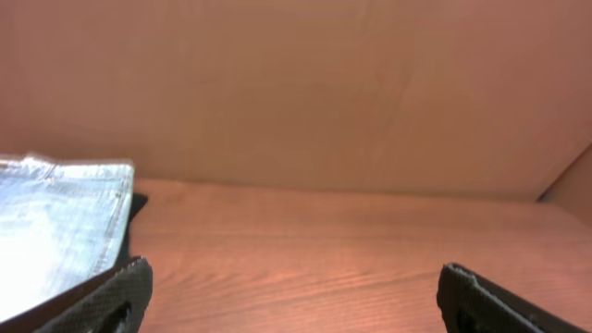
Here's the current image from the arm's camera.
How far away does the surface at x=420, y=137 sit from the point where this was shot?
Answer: 70.3 cm
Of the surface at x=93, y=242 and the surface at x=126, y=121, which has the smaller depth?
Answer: the surface at x=93, y=242
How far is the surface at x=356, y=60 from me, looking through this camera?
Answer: 57.0 cm
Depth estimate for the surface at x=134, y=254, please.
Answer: 46.5 cm
